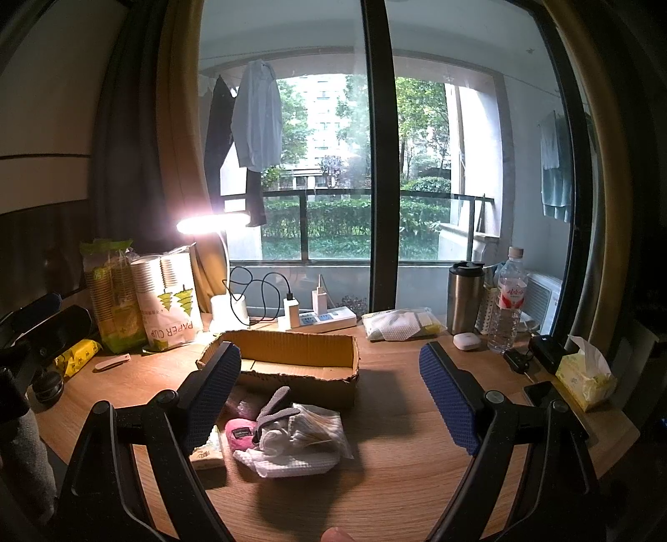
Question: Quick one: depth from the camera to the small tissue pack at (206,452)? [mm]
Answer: 235

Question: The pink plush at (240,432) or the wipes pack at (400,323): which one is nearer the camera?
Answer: pink plush

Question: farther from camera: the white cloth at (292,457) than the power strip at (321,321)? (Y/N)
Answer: N

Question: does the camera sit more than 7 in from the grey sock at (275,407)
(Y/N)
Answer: Y

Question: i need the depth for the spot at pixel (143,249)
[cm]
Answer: 51

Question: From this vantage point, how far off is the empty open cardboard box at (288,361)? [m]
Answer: 0.47

